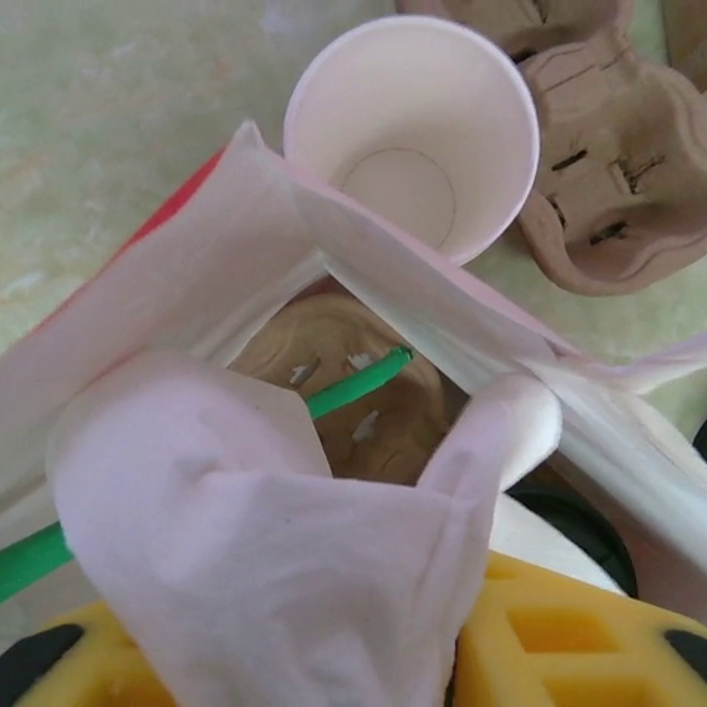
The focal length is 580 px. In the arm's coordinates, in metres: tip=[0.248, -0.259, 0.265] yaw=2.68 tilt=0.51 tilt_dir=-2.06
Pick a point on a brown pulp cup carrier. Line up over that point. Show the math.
Brown pulp cup carrier: at (637, 190)
Going straight down, the gripper lands at: (370, 533)
Offset right in the image: about 0.150 m
Offset up in the image: about 0.124 m
Image right, in the arm's axes = (cos(yaw), sin(yaw)) = (cos(2.68), sin(2.68)) = (-0.895, 0.445)
Image up, in the arm's axes = (-sin(yaw), cos(yaw)) = (-0.445, -0.895)
Move = offset right * image right + offset up * image up = 0.150 * (-0.895, 0.445) + 0.124 * (-0.445, -0.895) = (-0.189, -0.044) m
Goal = tip + move = (0.248, -0.259) + (-0.189, -0.044) = (0.059, -0.303) m
Distance to move = sqrt((-0.189)^2 + (-0.044)^2) = 0.194 m
Lined up before the move (within 0.02 m)? 0.194 >= 0.02, so no
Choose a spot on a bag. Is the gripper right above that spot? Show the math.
Bag: at (257, 231)
Going straight down, the gripper lands at: (370, 533)
Offset right in the image: about -0.019 m
Offset up in the image: about 0.050 m
Image right, in the arm's axes = (cos(yaw), sin(yaw)) = (cos(2.68), sin(2.68)) = (-0.895, 0.445)
Image up, in the arm's axes = (-sin(yaw), cos(yaw)) = (-0.445, -0.895)
Move = offset right * image right + offset up * image up = -0.019 * (-0.895, 0.445) + 0.050 * (-0.445, -0.895) = (-0.005, -0.053) m
Goal = tip + move = (0.248, -0.259) + (-0.005, -0.053) = (0.243, -0.312) m
Distance to move = sqrt((-0.005)^2 + (-0.053)^2) = 0.053 m
Lined up (within 0.02 m)? 0.053 >= 0.02, so no
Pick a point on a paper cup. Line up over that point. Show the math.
Paper cup: at (411, 114)
Going straight down, the gripper lands at: (370, 533)
Offset right in the image: about 0.017 m
Offset up in the image: about 0.130 m
Image right, in the arm's axes = (cos(yaw), sin(yaw)) = (cos(2.68), sin(2.68)) = (-0.895, 0.445)
Image up, in the arm's axes = (-sin(yaw), cos(yaw)) = (-0.445, -0.895)
Move = offset right * image right + offset up * image up = 0.017 * (-0.895, 0.445) + 0.130 * (-0.445, -0.895) = (-0.073, -0.109) m
Goal = tip + move = (0.248, -0.259) + (-0.073, -0.109) = (0.175, -0.368) m
Distance to move = sqrt((-0.073)^2 + (-0.109)^2) = 0.131 m
Lined up before the move (within 0.02 m)? 0.131 >= 0.02, so no
